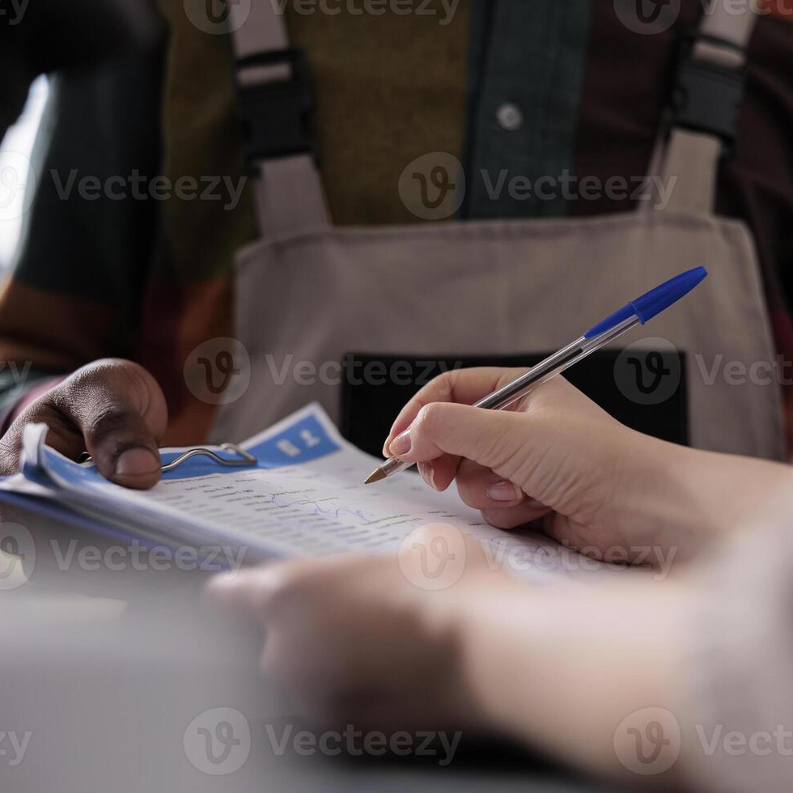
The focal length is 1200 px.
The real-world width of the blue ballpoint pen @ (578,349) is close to 8 mm.
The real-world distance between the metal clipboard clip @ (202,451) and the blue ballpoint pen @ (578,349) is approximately 151 mm.
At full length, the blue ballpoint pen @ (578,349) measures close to 156 mm.
